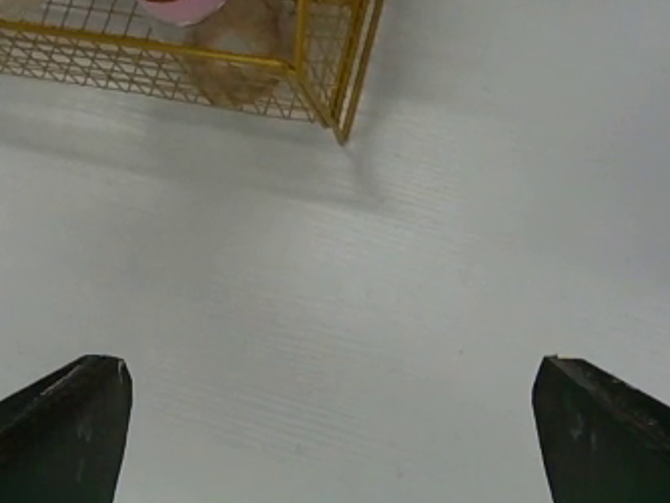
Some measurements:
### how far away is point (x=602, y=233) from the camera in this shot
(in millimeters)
Approximately 400mm.

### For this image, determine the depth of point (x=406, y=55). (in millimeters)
Approximately 438mm.

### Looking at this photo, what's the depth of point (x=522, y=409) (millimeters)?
Approximately 392mm.

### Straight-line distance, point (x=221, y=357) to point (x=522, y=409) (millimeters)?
Approximately 160mm.

